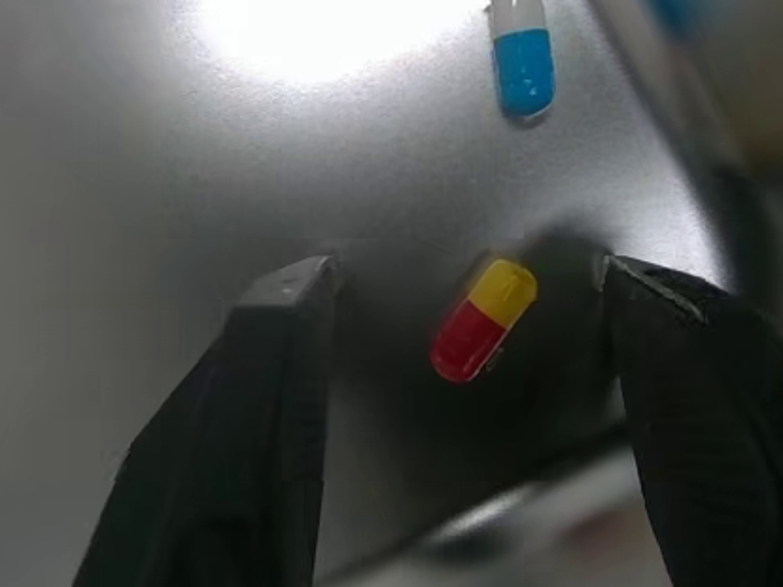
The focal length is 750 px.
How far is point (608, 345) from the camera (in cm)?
10.6
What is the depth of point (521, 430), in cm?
10.8
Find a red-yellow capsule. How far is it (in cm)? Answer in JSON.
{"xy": [502, 294], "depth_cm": 10.0}
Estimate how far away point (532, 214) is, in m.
0.107
